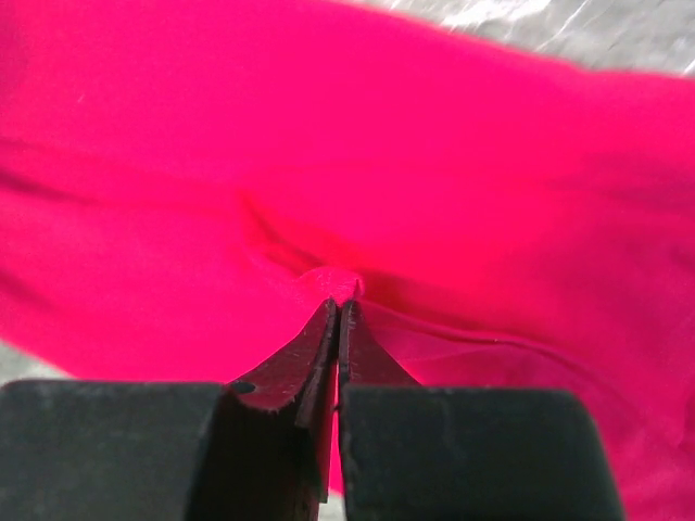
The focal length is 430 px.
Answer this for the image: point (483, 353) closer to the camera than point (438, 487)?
no

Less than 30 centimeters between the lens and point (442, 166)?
yes

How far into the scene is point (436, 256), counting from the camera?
17.8 centimeters

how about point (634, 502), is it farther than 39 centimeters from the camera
no

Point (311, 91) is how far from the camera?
18.0 centimeters

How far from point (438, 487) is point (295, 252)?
16.8 centimeters

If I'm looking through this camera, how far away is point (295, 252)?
19.2 centimeters

